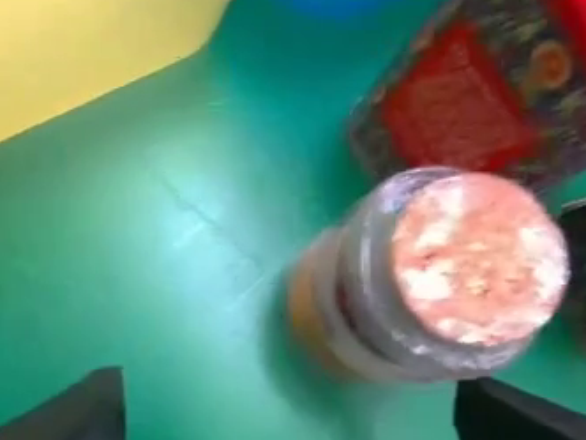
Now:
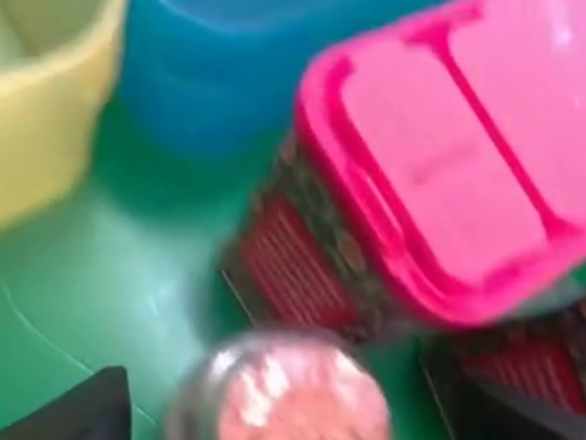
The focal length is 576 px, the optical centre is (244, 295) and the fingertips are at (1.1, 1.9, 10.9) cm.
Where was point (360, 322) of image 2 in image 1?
[541, 155]
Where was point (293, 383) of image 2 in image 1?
[473, 210]
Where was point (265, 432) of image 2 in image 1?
[442, 251]
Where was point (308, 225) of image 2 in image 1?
[491, 50]
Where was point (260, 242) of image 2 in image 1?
[415, 87]
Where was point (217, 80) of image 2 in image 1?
out of view
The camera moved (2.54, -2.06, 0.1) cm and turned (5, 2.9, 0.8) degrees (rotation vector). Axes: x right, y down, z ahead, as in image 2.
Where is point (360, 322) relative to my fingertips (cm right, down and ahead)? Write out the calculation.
Same point in image 1: (541, 155)
Lens distortion: small
Without the rotation = (541, 155) rotated by (-5, -2.9, -0.8) degrees = (499, 206)
Disparity in x = 499 - 360 = 139 px
Pixels from centre = 499 - 244 = 255 px
Depth = (focal length · move right - pixels from centre · move ahead) / disparity = (576 · 2.54 - 255 · 0.1) / 139 = (1463.04 - 25.5) / 139 = 1437.54 / 139 = 10.3 cm
Right of the camera = (x - centre x) · depth / focal length = (360 - 244) · 10.3 / 576 = 2.1 cm
Down from the camera = (y - centre y) · depth / focal length = (322 - 295) · 10.3 / 576 = 0.5 cm
Offset = (right, down, depth) - fingertips = (2.1, 0.5, 10.3) - (1.1, 1.9, 10.9) = (1.0, -1.4, -0.6) cm
Is that point where the fingertips would close? maybe
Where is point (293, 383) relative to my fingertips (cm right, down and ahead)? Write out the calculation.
Same point in image 1: (473, 210)
Lens distortion: small
Without the rotation = (473, 210) rotated by (-5, -2.9, -0.8) degrees = (437, 259)
Disparity in x = 437 - 293 = 144 px
Pixels from centre = 437 - 244 = 193 px
Depth = (focal length · move right - pixels from centre · move ahead) / disparity = (576 · 2.54 - 193 · 0.1) / 144 = (1463.04 - 19.3) / 144 = 1443.74 / 144 = 10.0 cm
Right of the camera = (x - centre x) · depth / focal length = (293 - 244) · 10.0 / 576 = 0.9 cm
Down from the camera = (y - centre y) · depth / focal length = (383 - 295) · 10.0 / 576 = 1.5 cm
Offset = (right, down, depth) - fingertips = (0.9, 1.5, 10.0) - (1.1, 1.9, 10.9) = (-0.2, -0.4, -0.9) cm
Is that point where the fingertips would close? yes
